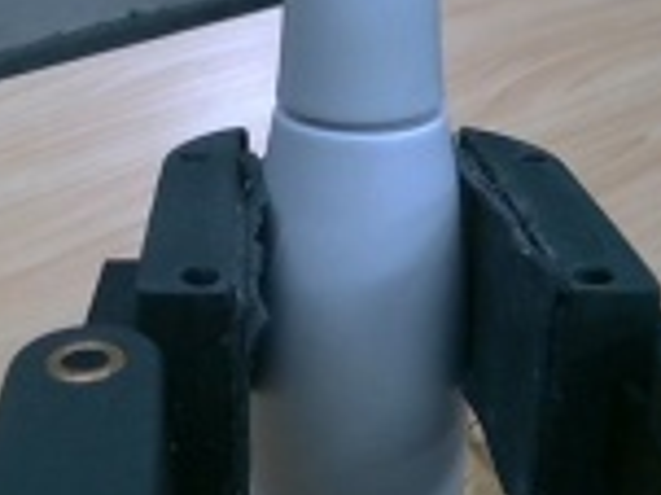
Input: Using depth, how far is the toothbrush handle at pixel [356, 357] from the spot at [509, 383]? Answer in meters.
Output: Approximately 0.015 meters.
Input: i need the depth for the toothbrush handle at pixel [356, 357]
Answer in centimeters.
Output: Approximately 9.5 centimeters.
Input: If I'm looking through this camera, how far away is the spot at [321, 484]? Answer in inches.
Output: Approximately 3.9 inches.
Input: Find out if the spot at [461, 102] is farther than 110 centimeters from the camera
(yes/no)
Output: No.
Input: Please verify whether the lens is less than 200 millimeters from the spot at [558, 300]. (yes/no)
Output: Yes.
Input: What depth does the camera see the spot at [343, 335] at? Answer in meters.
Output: Approximately 0.095 meters.
